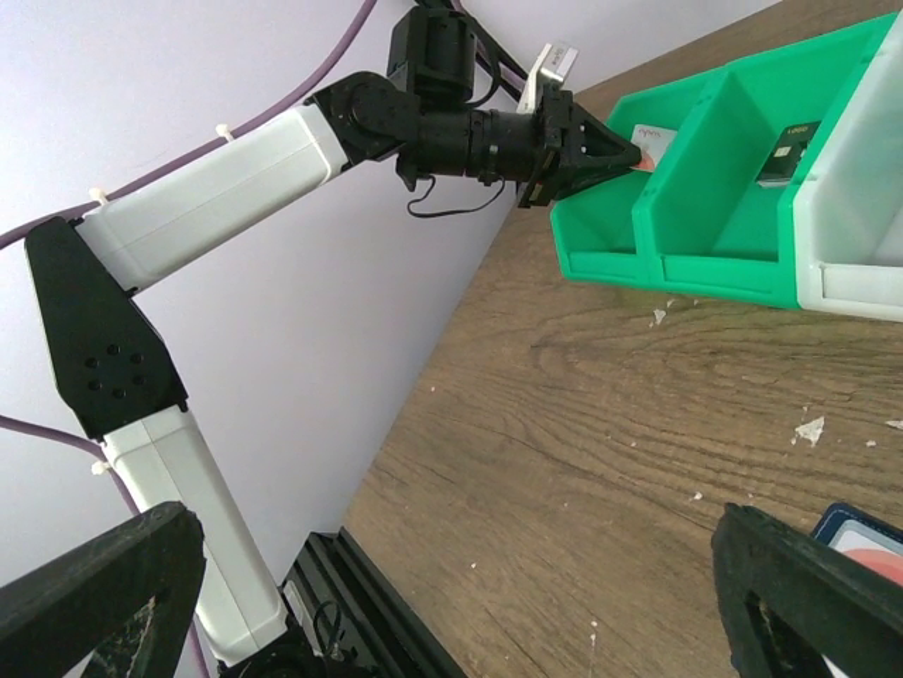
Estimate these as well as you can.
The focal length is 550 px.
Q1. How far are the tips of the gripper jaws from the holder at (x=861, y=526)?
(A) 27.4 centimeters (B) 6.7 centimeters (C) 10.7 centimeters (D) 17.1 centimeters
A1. A

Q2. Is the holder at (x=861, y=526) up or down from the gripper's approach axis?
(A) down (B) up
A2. A

